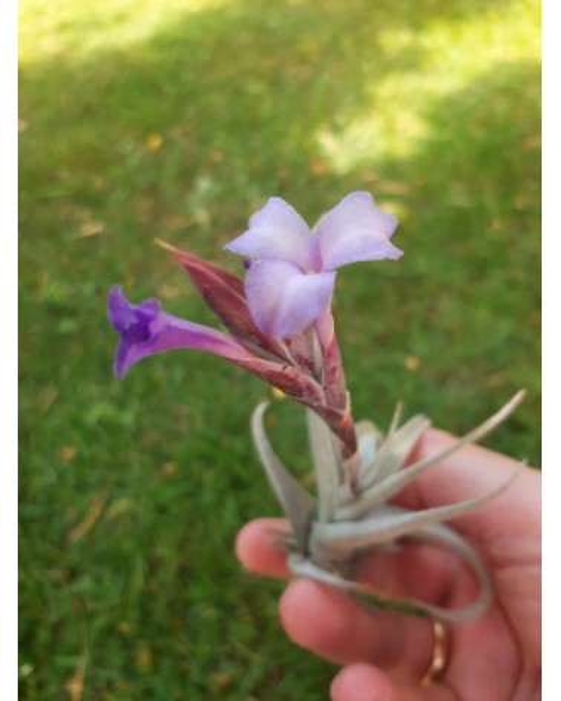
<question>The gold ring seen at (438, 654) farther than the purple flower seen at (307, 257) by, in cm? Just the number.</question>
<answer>12.7</answer>
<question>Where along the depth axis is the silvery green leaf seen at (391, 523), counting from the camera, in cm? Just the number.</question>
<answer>28.8</answer>
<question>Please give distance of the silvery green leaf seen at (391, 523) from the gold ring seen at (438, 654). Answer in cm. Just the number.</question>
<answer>8.3</answer>
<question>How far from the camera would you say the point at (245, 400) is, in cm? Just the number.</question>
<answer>43.1</answer>
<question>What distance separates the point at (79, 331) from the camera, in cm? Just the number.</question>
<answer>45.6</answer>
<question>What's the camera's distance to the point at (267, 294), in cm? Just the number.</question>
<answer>21.5</answer>
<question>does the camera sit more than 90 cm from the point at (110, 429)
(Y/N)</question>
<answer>N</answer>
